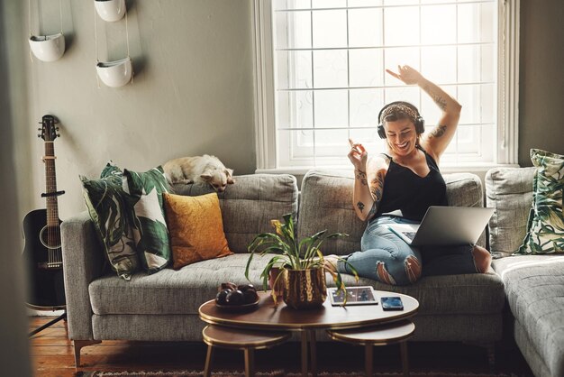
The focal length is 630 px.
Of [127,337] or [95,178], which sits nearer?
[127,337]

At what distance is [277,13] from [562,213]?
1982mm

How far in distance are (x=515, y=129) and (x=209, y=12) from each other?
6.38ft

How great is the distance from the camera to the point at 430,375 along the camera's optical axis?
2777 mm

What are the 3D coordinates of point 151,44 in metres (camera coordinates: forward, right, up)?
(3.85, -0.80, 0.88)

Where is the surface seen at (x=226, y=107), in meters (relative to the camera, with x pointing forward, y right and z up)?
(3.84, -0.34, 0.49)

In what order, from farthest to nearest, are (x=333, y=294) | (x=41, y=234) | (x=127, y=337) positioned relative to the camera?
(x=41, y=234) > (x=127, y=337) > (x=333, y=294)

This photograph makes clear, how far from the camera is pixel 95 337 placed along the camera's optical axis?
300 cm

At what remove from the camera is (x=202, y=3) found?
3.80 meters

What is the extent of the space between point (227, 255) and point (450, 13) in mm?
1957

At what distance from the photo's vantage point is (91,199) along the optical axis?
2967 millimetres

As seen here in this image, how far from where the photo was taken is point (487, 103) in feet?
12.4

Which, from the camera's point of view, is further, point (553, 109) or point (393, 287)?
point (553, 109)

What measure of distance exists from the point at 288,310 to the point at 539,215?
1629mm

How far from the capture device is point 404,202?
10.5ft

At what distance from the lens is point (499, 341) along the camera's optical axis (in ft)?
9.93

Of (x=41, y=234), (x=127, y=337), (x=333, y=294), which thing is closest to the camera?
(x=333, y=294)

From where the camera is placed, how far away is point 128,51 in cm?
385

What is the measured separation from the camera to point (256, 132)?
3820 millimetres

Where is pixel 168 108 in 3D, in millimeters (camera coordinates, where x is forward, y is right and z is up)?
(3879, -704, 493)

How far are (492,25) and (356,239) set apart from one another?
5.05 ft

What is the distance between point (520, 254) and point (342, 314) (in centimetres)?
146

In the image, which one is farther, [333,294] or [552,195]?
[552,195]
